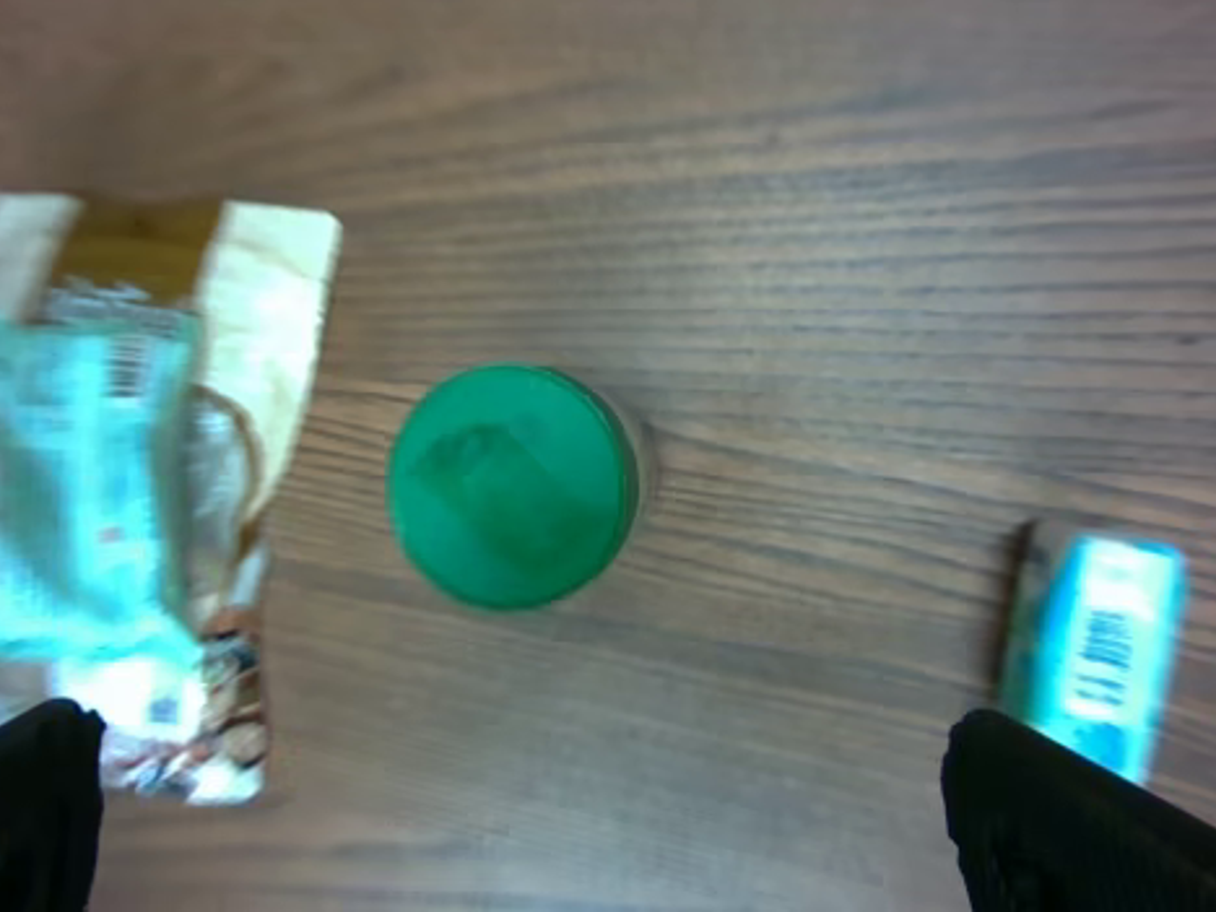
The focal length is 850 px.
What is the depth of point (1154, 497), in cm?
26.2
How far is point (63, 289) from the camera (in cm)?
31.7
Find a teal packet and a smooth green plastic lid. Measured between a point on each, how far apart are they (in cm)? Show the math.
Teal packet: pixel (1102, 578), depth ≈ 21.9 cm
Smooth green plastic lid: pixel (513, 461), depth ≈ 22.1 cm
Offset in the image plane ≈ 15.7 cm
Depth offset = 22.1 − 21.9 = 0.2 cm
Straight-line distance = √(offset in the image plane² + depth offset²) = √(15.7² + 0.2²) = 15.7 cm
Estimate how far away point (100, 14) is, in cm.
34.6
